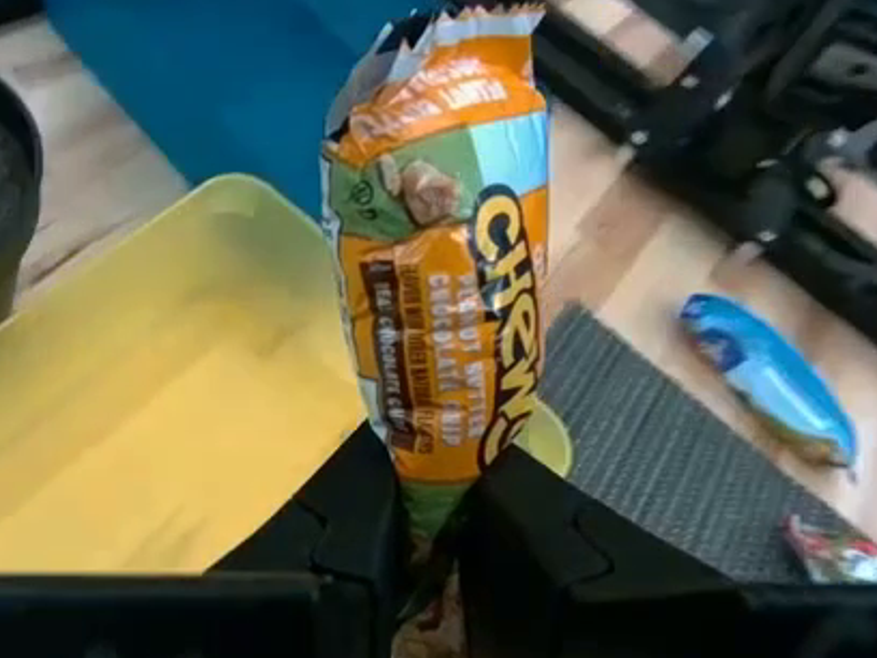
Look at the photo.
1. If you had to point to where the yellow tray at <102, 450> isn't, would you point left or right of centre?
right
2. Of left or right, which half of the picture contains the part of the yellow tray at <102, 450>?
left
